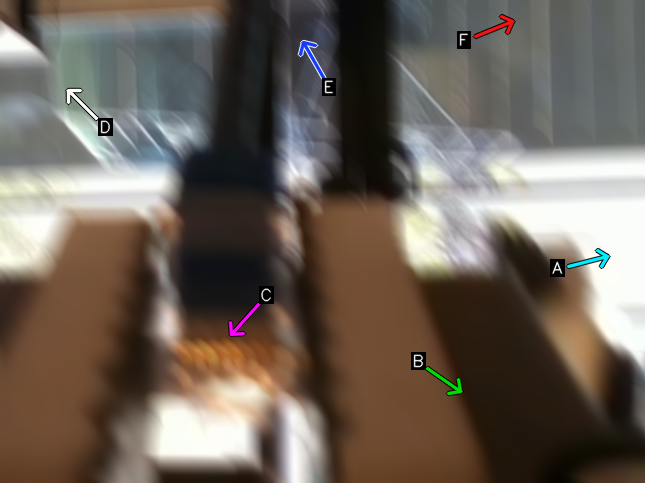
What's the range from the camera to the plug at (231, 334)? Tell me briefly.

Its depth is about 0.10 meters.

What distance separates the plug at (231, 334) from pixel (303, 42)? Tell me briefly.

Close to 2.83 meters.

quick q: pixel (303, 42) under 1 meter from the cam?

No

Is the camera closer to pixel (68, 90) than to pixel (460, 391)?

No

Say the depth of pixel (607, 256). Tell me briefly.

2.98 meters.

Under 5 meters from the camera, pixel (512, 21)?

Yes

